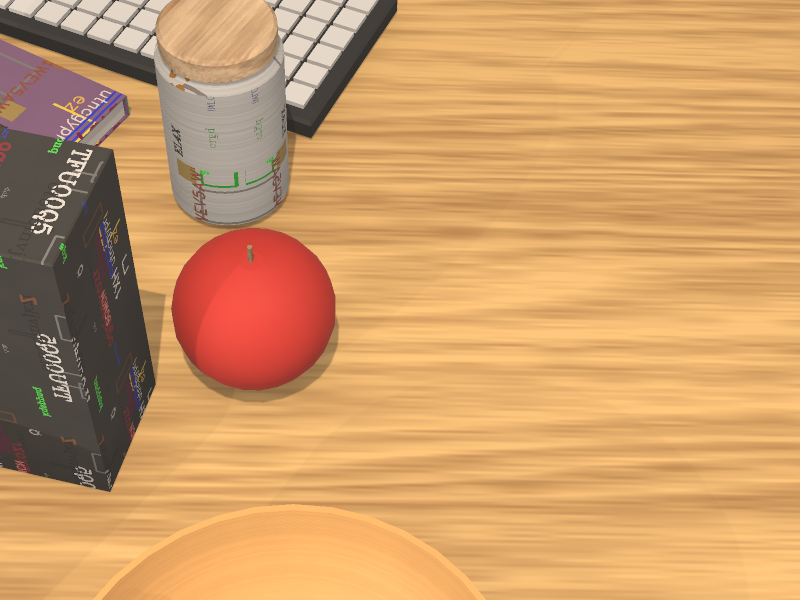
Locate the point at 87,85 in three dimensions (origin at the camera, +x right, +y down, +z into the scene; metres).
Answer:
(-0.188, -0.129, 0.810)

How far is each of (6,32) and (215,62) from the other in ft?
0.813

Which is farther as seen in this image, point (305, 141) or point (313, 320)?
point (305, 141)

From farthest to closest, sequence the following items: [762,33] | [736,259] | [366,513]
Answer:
[762,33]
[736,259]
[366,513]

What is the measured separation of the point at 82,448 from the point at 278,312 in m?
0.111

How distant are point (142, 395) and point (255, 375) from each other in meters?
0.063

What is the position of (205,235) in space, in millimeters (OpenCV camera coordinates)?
(-110, -36, 762)

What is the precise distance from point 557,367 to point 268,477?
16.4 cm

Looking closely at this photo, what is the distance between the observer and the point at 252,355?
64.9cm

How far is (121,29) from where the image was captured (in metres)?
0.845

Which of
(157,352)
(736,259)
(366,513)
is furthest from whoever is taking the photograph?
(736,259)

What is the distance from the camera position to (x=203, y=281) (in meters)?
0.652

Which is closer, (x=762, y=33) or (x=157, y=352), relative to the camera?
(x=157, y=352)

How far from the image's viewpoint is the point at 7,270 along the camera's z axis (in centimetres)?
53.1

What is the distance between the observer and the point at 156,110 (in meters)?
0.823

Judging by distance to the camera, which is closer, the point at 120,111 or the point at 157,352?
the point at 157,352

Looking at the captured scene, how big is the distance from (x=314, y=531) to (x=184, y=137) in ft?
0.756

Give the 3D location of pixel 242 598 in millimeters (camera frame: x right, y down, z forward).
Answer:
(-71, 135, 609)

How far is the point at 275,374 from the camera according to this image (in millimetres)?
661

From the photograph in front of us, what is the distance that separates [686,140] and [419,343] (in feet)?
0.750

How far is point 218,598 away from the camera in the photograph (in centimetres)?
60.6

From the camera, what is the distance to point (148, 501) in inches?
25.81

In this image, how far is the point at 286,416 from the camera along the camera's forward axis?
689 millimetres
